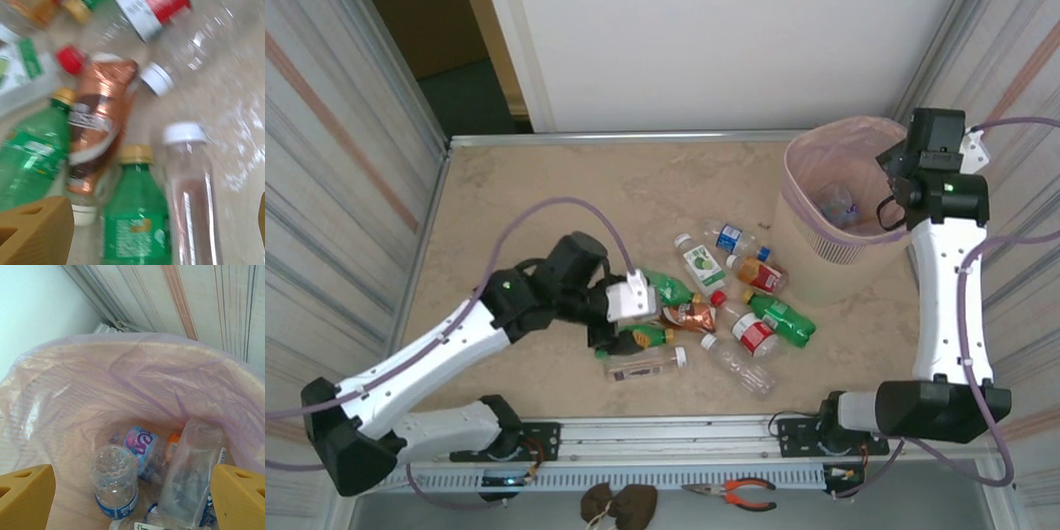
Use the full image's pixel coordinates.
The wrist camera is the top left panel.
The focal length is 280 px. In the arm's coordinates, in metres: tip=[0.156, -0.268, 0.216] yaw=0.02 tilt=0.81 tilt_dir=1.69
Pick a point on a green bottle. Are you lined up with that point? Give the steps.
Green bottle: at (132, 224)
Where the gripper would land if lowered vertically: (181, 205)
Error right in the image: about -0.039 m
Error up in the image: about -0.015 m
Image right, in the arm's axes = (cos(yaw), sin(yaw)) = (cos(0.02), sin(0.02)) = (1.000, 0.020)
Image up, in the arm's axes = (-sin(yaw), cos(yaw)) = (-0.020, 1.000)
Move = error right * image right + error up * image up = -0.039 * (1.000, 0.020) + (-0.015) * (-0.020, 1.000) = (-0.039, -0.016) m
Goal = tip + move = (0.156, -0.268) + (-0.039, -0.016) = (0.117, -0.284) m
Length of the move = sqrt((-0.039)^2 + (-0.016)^2) = 0.042 m
Lined up (within 0.02 m)? 0.042 >= 0.02, so no
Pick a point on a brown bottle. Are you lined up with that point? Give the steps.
Brown bottle: at (96, 123)
Where the gripper would land if lowered vertically: (181, 205)
Error right in the image: about -0.077 m
Error up in the image: about 0.071 m
Image right, in the arm's axes = (cos(yaw), sin(yaw)) = (cos(0.02), sin(0.02)) = (1.000, 0.020)
Image up, in the arm's axes = (-sin(yaw), cos(yaw)) = (-0.020, 1.000)
Move = error right * image right + error up * image up = -0.077 * (1.000, 0.020) + 0.071 * (-0.020, 1.000) = (-0.078, 0.069) m
Goal = tip + move = (0.156, -0.268) + (-0.078, 0.069) = (0.078, -0.199) m
Length of the move = sqrt((-0.078)^2 + 0.069^2) = 0.104 m
Lined up (within 0.02 m)? 0.104 >= 0.02, so no
